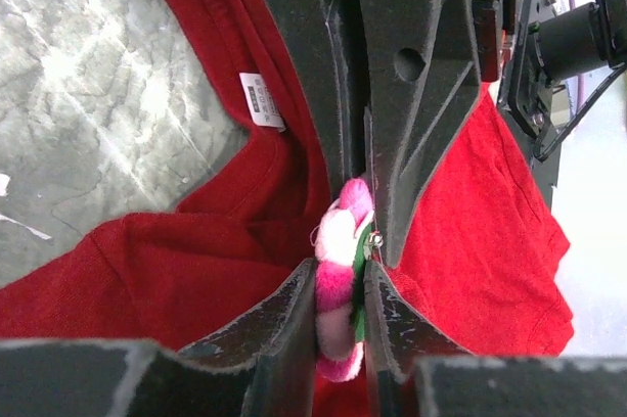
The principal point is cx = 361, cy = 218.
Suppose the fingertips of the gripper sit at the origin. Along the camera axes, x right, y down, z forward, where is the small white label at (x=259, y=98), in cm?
(-4.1, -7.2, 5.3)

